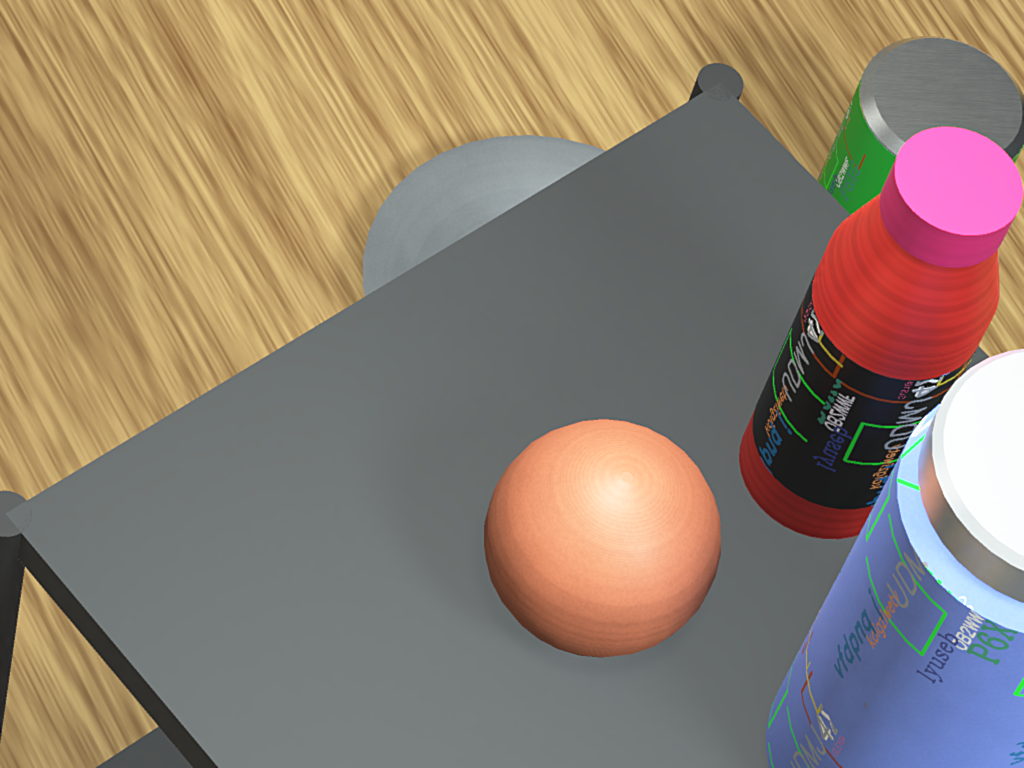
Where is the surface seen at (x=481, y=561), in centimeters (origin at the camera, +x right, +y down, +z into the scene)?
(-0.7, 4.4, 89.0)

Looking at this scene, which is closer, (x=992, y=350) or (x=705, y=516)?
(x=705, y=516)

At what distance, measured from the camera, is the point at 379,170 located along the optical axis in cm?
144.7

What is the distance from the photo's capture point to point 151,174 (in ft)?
4.68

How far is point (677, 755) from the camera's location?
2.858ft

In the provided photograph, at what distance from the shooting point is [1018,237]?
4.881ft

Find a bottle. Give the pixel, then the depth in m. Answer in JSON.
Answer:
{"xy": [881, 333], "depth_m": 0.839}

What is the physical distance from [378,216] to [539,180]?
72 millimetres

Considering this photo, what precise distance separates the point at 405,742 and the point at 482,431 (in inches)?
3.58

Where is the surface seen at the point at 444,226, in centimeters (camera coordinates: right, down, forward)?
(-2.7, -6.2, 142.7)

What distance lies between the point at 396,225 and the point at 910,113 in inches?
8.14

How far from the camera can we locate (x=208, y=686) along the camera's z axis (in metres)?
0.86

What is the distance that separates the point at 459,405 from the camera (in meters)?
0.91

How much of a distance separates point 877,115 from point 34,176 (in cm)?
32.9

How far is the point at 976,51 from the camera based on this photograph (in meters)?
1.38

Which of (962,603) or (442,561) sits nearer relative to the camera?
(962,603)

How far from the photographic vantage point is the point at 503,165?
1441mm

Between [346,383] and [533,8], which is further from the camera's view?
[533,8]
